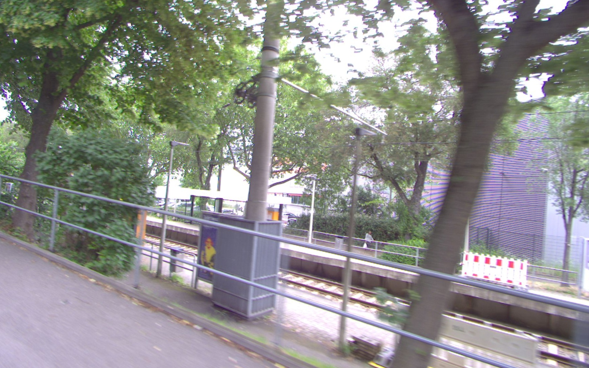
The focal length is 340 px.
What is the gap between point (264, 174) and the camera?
7.81 m

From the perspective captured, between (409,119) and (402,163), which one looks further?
(402,163)

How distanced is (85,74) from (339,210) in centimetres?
2892

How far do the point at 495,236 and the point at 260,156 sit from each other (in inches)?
1081

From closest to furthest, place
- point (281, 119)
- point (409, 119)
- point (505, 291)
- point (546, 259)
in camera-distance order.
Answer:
1. point (409, 119)
2. point (505, 291)
3. point (546, 259)
4. point (281, 119)

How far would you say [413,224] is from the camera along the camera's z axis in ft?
77.9

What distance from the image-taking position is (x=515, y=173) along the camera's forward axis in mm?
27388

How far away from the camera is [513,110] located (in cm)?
297

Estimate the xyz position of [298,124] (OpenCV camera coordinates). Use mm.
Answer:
(311, -4209, 24987)

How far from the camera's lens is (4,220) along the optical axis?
719 cm

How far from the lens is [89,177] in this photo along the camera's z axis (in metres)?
5.14

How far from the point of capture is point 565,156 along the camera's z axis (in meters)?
17.3

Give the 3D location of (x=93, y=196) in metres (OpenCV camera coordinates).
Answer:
(-3.09, 0.19, 5.10)

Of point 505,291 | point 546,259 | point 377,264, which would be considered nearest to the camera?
point 505,291

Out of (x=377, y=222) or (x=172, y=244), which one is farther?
(x=377, y=222)

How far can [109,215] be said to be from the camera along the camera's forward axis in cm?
544

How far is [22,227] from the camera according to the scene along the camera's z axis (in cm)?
678

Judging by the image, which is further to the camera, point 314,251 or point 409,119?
point 314,251

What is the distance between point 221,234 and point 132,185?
272 cm

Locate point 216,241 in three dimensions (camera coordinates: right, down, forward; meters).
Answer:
(-2.12, 1.50, 9.09)

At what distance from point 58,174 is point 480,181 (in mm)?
6112

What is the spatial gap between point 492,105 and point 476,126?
0.20 meters

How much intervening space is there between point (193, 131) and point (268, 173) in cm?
195
